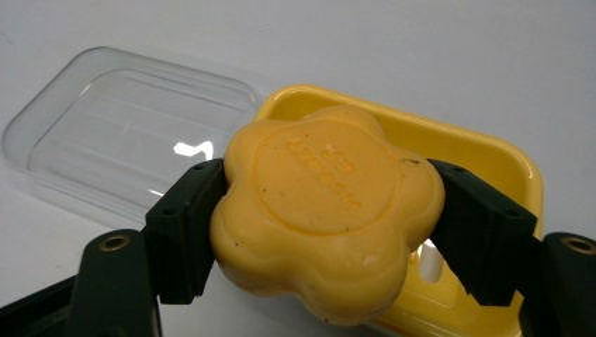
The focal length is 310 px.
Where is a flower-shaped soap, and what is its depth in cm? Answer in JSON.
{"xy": [328, 211], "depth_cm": 6.8}
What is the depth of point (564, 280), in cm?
5.4
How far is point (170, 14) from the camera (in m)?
0.243
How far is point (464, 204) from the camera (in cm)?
7.7
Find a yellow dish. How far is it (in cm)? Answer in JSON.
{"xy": [433, 305], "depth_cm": 13.1}
